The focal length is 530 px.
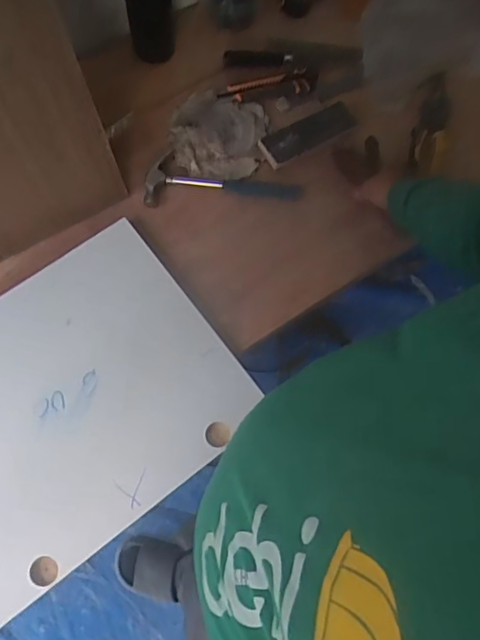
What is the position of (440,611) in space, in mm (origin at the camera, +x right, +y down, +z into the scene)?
(63, 92, 171)

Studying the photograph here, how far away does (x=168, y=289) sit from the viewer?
813 mm

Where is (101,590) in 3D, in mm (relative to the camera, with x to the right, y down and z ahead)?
(-339, 656, 1292)

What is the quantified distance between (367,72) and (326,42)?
0.421 ft

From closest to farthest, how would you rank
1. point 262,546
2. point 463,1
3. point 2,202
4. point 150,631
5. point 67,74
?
point 262,546 → point 67,74 → point 2,202 → point 463,1 → point 150,631

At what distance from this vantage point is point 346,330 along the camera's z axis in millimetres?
1464

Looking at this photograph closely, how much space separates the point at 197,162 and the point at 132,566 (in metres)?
0.972

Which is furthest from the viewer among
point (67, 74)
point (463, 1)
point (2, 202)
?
point (463, 1)

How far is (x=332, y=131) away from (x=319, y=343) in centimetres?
67.7

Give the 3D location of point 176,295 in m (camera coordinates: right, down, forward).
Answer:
(-0.099, -0.039, 0.814)

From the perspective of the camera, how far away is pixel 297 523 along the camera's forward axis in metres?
0.263

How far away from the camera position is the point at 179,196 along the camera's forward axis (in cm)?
86.4

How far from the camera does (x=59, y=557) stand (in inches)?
28.06

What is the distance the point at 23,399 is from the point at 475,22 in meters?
0.950

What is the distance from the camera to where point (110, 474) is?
0.741 m

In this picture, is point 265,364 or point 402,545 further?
point 265,364

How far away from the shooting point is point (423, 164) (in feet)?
2.963

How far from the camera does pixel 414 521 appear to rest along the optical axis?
203mm

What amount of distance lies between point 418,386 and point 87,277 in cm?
62.0

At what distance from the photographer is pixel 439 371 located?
0.859 ft

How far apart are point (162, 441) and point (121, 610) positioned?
750mm

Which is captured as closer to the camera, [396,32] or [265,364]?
[396,32]

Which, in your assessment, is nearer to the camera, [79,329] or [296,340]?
[79,329]
